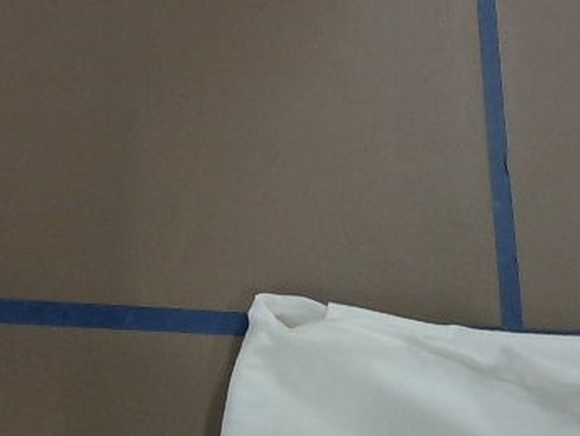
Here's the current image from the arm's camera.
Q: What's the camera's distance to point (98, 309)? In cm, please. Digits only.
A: 32
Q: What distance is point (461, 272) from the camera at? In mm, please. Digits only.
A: 347
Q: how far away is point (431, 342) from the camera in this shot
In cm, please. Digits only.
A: 33
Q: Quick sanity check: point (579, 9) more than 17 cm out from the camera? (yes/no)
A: Yes
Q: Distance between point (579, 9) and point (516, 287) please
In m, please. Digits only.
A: 0.16
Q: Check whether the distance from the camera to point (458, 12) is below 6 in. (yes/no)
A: No
